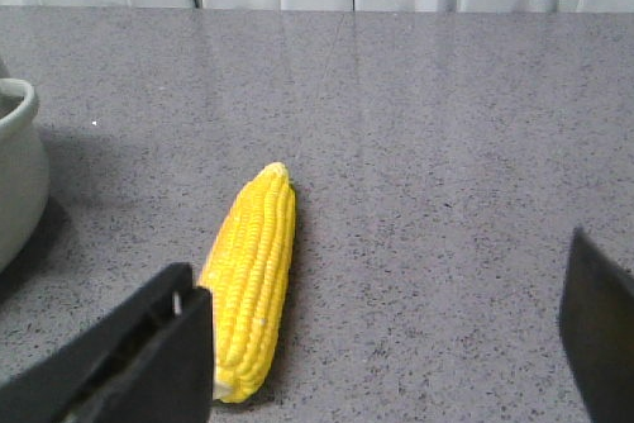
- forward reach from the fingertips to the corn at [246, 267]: 7.9 in.
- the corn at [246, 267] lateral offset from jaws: 2.9 in to the left.
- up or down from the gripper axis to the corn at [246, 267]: Down.
